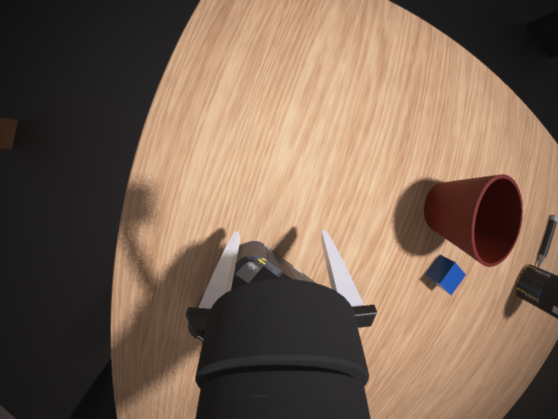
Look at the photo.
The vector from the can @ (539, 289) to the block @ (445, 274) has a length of 19.6 centimeters.
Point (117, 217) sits 103.5 centimeters from the camera.
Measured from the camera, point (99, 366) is 115.7 centimeters away.
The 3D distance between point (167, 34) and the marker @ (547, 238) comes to 146.2 centimeters.
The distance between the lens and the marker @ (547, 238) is 23.0 centimeters.
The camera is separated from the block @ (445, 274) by 20.2 centimeters.
